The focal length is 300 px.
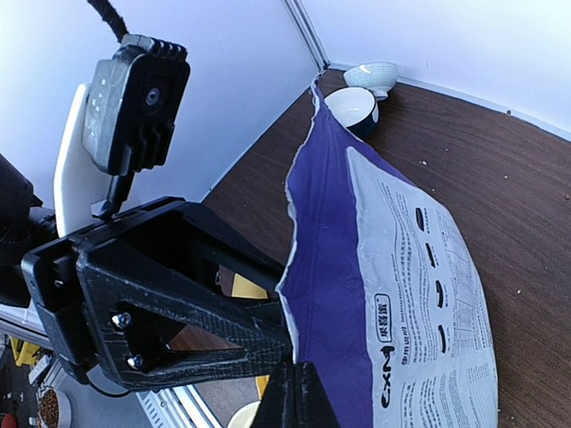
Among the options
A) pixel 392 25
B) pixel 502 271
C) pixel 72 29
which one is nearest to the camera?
pixel 502 271

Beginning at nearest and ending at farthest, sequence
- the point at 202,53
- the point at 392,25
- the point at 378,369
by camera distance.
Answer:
the point at 378,369, the point at 392,25, the point at 202,53

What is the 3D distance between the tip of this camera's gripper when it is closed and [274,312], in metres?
0.023

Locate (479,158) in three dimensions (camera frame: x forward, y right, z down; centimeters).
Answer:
(41.8, 30.6, -8.6)

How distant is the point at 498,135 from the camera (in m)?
0.420

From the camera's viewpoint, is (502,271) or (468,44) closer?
(502,271)

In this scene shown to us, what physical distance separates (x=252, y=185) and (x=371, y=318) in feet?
1.621

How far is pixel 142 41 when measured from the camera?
8.7 centimetres

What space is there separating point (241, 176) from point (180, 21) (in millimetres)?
352

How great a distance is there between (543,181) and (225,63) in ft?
2.126

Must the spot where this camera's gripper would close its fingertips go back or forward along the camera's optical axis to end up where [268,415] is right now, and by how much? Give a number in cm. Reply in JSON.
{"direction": "back", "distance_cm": 3.1}

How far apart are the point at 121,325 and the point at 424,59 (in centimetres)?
64.2

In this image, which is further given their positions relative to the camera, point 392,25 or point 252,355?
point 392,25

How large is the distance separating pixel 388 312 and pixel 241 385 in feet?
1.153

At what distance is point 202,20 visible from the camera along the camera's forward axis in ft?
1.694

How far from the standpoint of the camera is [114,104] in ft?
0.292

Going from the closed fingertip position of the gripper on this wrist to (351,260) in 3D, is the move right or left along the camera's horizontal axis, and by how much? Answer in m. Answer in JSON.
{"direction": "right", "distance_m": 0.027}

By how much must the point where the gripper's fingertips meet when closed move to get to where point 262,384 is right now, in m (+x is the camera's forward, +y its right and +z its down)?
(0.263, -0.038, 0.175)

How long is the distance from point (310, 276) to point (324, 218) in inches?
1.23

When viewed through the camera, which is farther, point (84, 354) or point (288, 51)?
point (288, 51)

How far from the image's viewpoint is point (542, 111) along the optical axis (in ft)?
1.271

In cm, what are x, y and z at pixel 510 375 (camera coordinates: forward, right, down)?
(25.7, 26.3, 19.6)

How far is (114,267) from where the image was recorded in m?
0.092

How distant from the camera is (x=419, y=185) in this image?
0.443 metres

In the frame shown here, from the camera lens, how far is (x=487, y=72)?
0.427m

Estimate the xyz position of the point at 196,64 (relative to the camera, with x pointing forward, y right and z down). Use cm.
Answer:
(55.8, -19.4, -30.5)

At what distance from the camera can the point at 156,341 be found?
4.40 inches
